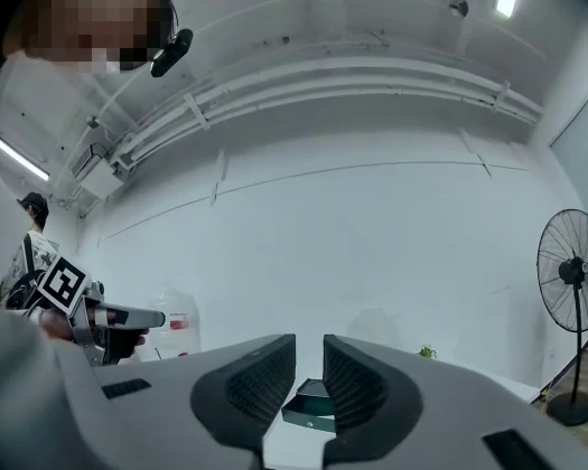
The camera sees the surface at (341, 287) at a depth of 0.96 m.
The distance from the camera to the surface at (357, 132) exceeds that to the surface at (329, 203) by 0.26 m.
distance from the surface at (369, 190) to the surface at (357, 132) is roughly 0.73 m
